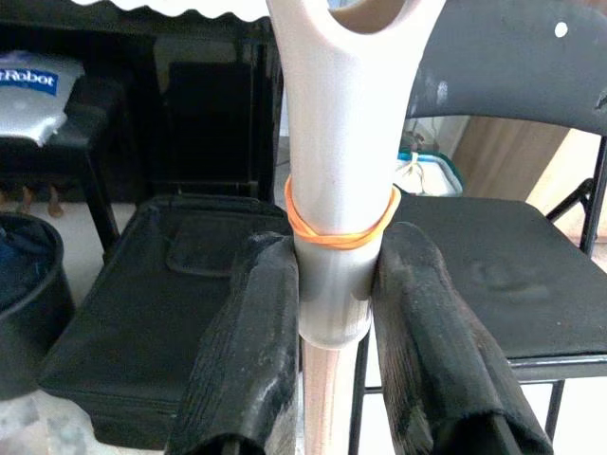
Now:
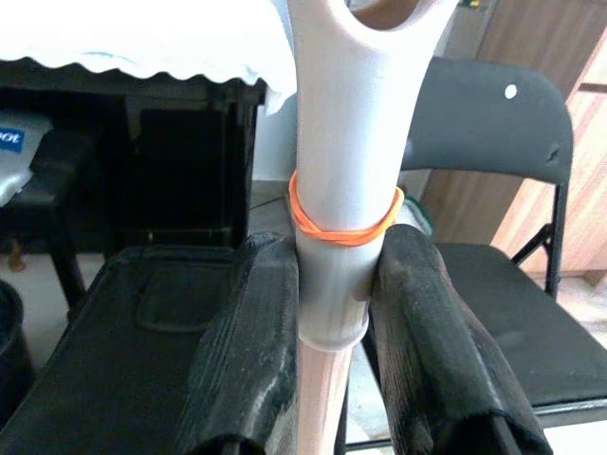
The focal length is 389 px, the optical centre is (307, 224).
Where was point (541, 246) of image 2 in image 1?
[579, 202]
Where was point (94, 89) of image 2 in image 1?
[124, 29]
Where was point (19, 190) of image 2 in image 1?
[55, 131]
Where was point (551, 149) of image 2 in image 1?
[601, 95]
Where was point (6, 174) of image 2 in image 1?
[42, 116]
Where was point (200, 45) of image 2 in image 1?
out of view
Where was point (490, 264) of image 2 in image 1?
[523, 221]
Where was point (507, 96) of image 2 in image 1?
[557, 34]
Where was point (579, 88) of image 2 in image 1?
out of view
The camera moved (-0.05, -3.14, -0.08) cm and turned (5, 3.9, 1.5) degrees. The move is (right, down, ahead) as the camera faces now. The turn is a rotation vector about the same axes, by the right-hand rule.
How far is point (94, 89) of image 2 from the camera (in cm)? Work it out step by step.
In image 1: (124, 29)
Lens distortion: small
Corrected for the turn = (124, 29) rotated by (-5, -3.9, -1.5) degrees = (94, 69)
Parallax in y = 69 - 89 = -20 px
Pixels from centre = 69 - 224 = -155 px
Depth = (focal length * move down - pixels from centre * move ahead) / parallax = (389 * (-3.14) - (-155) * (-0.08)) / (-20) = (-1221.46 - 12.4) / (-20) = -1233.86 / (-20) = 61.7 cm
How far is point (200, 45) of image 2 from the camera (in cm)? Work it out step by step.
In image 1: out of view, so can't triangulate
Estimated depth: about 58.5 cm
